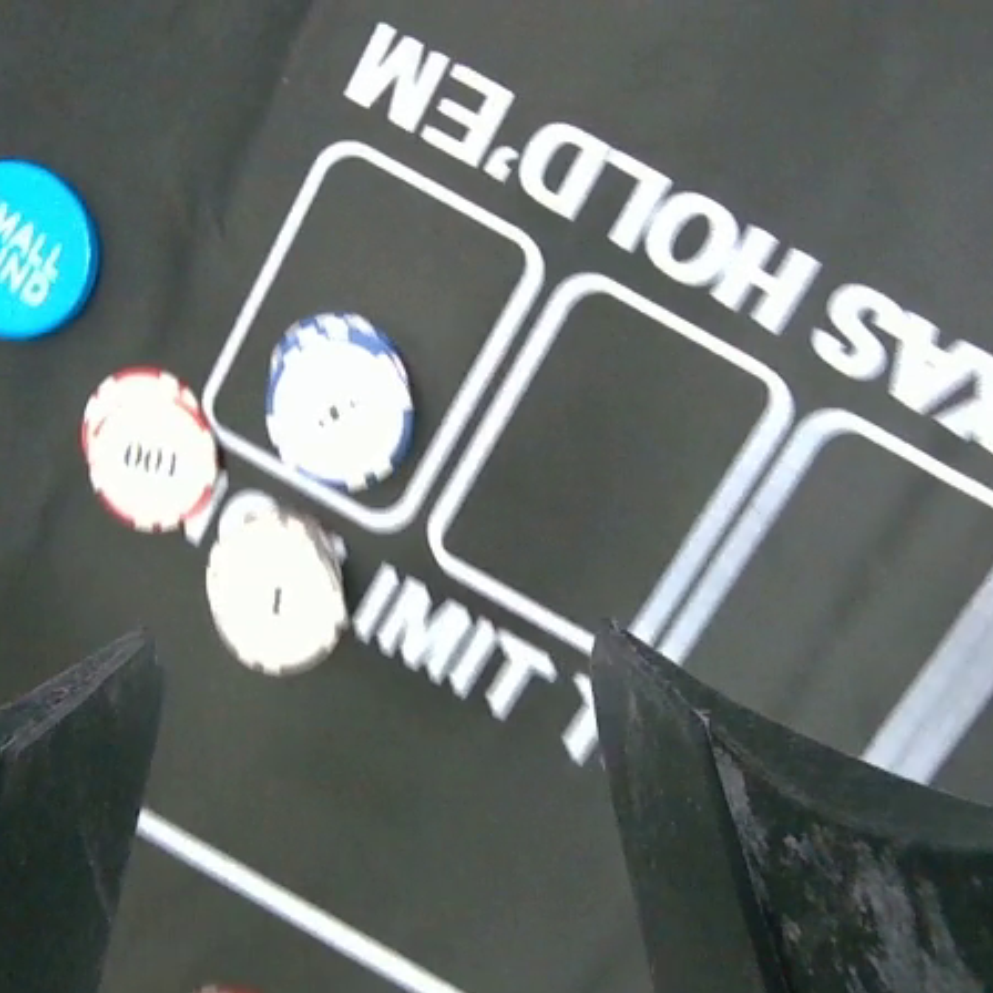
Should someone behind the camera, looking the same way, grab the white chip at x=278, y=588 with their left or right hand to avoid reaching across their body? Left
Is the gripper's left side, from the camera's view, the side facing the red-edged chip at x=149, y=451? Yes
